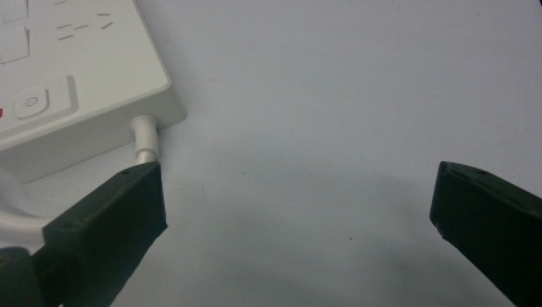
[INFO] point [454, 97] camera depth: 154 mm
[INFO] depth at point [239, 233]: 117 mm
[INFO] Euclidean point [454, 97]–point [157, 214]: 162 mm
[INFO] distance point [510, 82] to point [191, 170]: 186 mm
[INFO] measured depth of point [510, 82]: 159 mm
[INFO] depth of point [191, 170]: 135 mm
